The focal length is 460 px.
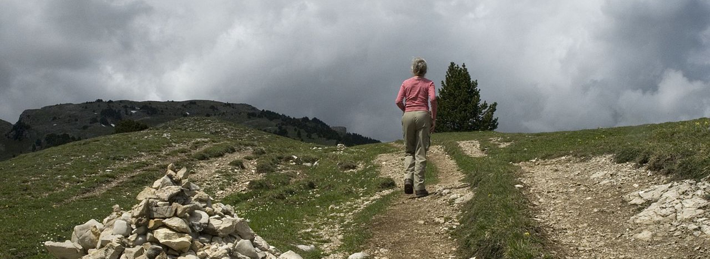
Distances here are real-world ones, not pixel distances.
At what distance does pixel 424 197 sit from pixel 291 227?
14.0ft

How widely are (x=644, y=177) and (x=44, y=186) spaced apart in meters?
31.8

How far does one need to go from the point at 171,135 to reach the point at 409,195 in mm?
44556

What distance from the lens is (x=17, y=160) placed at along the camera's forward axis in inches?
1753

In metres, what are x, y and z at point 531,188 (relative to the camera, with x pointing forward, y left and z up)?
(12.29, -4.72, -1.58)

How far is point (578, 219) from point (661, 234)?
5.73ft

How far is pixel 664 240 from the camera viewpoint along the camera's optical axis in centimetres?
743

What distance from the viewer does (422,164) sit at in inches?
534

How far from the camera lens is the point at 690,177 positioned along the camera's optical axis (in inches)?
361

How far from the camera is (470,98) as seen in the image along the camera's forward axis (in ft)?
224

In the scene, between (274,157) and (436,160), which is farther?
(274,157)

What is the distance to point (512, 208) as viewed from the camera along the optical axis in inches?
391

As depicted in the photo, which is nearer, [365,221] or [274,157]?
[365,221]

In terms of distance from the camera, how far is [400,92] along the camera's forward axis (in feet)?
43.9

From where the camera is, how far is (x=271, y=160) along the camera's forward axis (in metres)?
35.4

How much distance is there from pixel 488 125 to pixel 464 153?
4102 cm

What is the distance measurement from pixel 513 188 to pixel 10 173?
124 feet

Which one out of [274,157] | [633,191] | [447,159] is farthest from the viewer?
[274,157]

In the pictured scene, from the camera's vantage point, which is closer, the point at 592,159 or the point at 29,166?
the point at 592,159

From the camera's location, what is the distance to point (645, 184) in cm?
1009

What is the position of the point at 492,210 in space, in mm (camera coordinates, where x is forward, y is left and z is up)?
(10086, -3001, -1778)

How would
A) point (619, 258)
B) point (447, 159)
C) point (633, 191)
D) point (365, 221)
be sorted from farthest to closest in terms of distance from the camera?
1. point (447, 159)
2. point (365, 221)
3. point (633, 191)
4. point (619, 258)

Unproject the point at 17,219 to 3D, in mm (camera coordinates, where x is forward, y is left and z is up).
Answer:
(20781, 15228, -4080)
